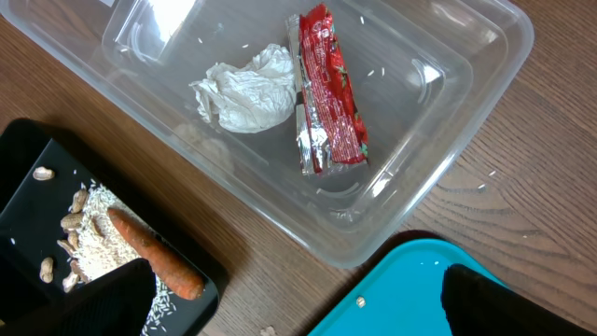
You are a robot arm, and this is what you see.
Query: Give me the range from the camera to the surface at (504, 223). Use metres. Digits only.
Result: 0.276
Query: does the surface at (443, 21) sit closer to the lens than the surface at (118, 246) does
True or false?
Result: true
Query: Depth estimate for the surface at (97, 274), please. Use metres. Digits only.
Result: 0.320
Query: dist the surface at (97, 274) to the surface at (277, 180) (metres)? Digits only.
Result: 0.220
